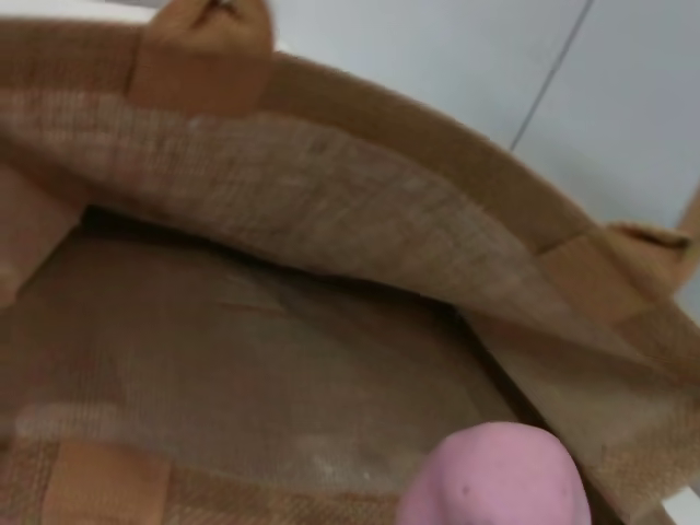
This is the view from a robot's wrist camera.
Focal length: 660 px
Q: From the camera, how far is pixel (498, 72)? Tell me briefly.
A: Somewhere near 49.9 cm.
Q: What's the depth to pixel (509, 35)? Tell me briefly.
A: Around 48.7 cm.
Q: Kindly provide the distance between pixel (498, 72) and pixel (382, 76). Tell me briefly.
A: Roughly 14.8 cm in a straight line.
Q: Pixel (637, 104) is it farther from camera than pixel (382, 76)?
A: No.
Q: what depth is pixel (625, 59) at
Tell me briefly.
A: About 41.2 cm from the camera.
Q: What's the depth to pixel (614, 25)? Tell me briefly.
A: Pixel (614, 25) sits about 41.7 cm away.
